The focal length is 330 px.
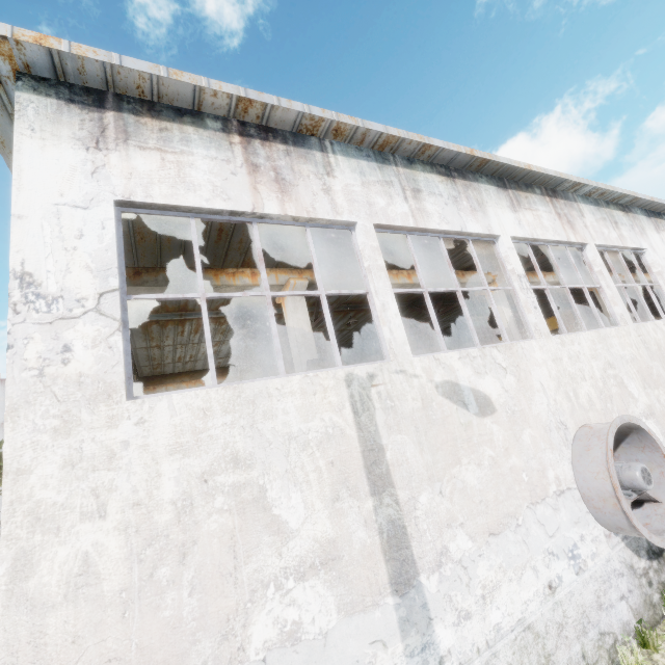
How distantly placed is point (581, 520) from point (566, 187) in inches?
369

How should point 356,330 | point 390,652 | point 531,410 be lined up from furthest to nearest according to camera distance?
point 356,330 → point 531,410 → point 390,652

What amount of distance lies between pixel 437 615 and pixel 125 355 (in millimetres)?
5093

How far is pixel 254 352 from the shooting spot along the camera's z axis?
2081cm

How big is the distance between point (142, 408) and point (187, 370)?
18793mm

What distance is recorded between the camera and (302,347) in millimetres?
7996

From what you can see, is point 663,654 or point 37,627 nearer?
point 37,627

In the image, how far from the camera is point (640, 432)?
6672 mm

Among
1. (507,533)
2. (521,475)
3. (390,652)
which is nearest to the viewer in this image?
(390,652)

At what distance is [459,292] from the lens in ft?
22.6

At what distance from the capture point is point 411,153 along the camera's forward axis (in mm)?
7379

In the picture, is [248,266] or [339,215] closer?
[339,215]

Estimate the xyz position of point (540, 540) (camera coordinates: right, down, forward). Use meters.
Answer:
(3.39, 3.39, 5.41)

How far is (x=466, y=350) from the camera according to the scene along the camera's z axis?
616 centimetres

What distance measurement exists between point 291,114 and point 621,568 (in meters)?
9.99

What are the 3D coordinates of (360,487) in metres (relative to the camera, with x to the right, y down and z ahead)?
(0.37, 2.06, 4.42)

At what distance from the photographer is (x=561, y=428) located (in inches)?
259

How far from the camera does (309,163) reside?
6062 millimetres

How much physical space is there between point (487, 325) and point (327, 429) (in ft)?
72.9

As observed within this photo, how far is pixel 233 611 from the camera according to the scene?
3.41 meters

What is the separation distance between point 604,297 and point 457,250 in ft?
16.7

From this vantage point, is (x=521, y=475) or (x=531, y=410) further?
(x=531, y=410)

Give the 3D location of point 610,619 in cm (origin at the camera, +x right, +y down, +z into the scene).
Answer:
(457, 473, 547)
